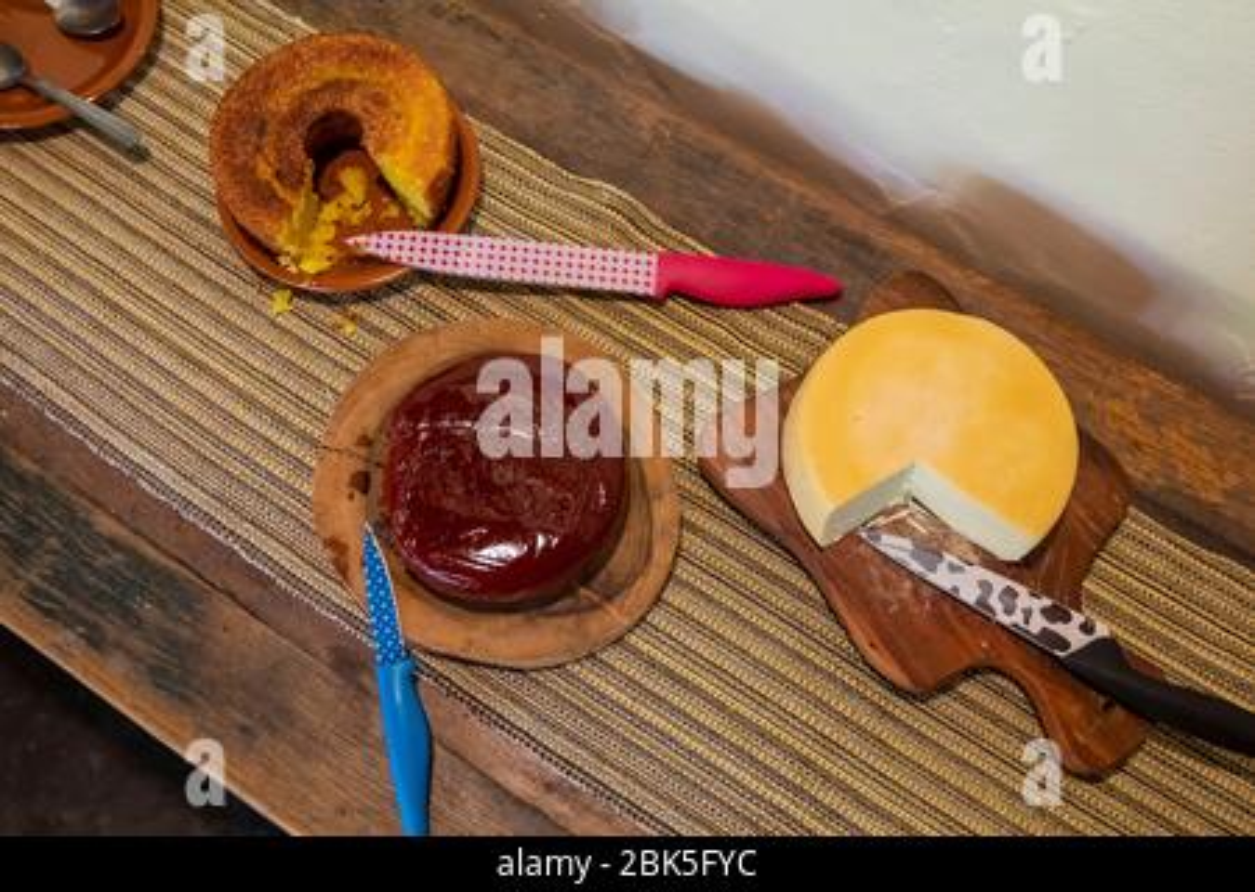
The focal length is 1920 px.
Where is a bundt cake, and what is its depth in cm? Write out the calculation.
Location: (327, 126)
Opposite edges: (218, 188), (444, 93)
Size in the image = √((444 - 218)² + (188 - 93)²) = 245 px
Real size ≈ 15.7 cm
Depth = focal length × real size / size in the image = 1920 × 15.7 / 245 = 123.0 cm
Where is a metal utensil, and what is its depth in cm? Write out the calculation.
Location: (603, 266)
Opposite edges: (352, 243), (838, 294)
Size in the image = √((838 - 352)² + (294 - 243)²) = 489 px
Real size ≈ 31.9 cm
Depth = focal length × real size / size in the image = 1920 × 31.9 / 489 = 125.3 cm
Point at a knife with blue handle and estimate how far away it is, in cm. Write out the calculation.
Location: (397, 695)
Opposite edges: (369, 525), (422, 834)
Size in the image = √((422 - 369)² + (834 - 525)²) = 314 px
Real size ≈ 18.8 cm
Depth = focal length × real size / size in the image = 1920 × 18.8 / 314 = 115.0 cm
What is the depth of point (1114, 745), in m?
1.155
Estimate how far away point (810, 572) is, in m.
1.191
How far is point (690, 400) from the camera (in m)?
1.247
